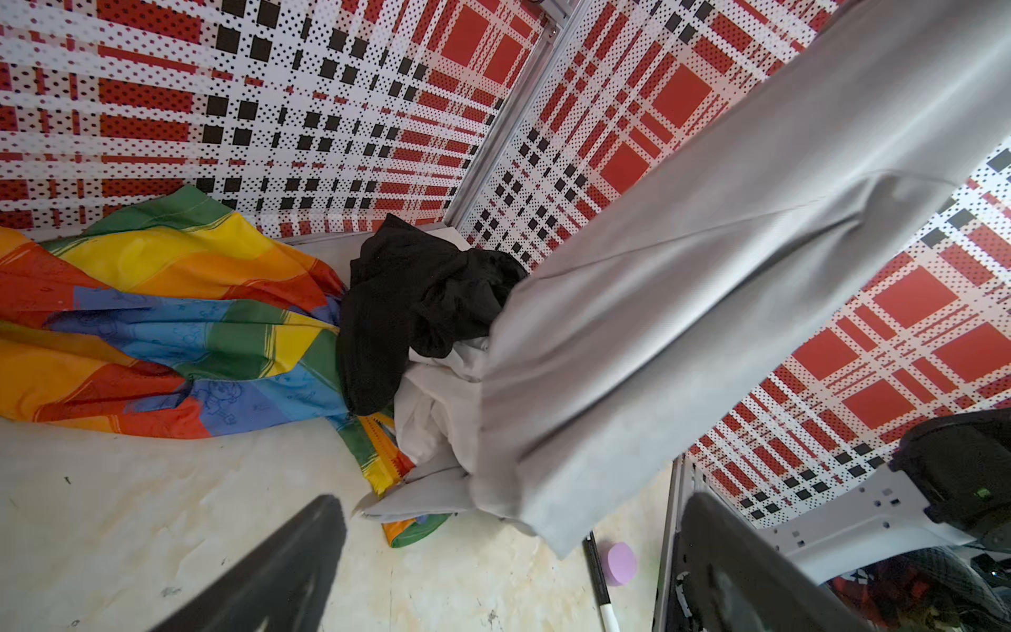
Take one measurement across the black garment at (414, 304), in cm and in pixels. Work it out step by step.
Real span ≈ 21.9 cm
Edges: (347, 406), (454, 245)
Span in pixels = sqrt((454 - 347)^2 + (406 - 245)^2) = 193 px
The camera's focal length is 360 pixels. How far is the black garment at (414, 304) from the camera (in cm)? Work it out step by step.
Depth = focal length * real span / span in pixels = 360 * 21.9 / 193 = 40.8 cm
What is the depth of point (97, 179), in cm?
35.2
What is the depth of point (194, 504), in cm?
30.1
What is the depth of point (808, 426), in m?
0.676
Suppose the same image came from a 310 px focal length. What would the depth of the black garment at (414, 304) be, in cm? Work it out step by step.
Depth = focal length * real span / span in pixels = 310 * 21.9 / 193 = 35.2 cm
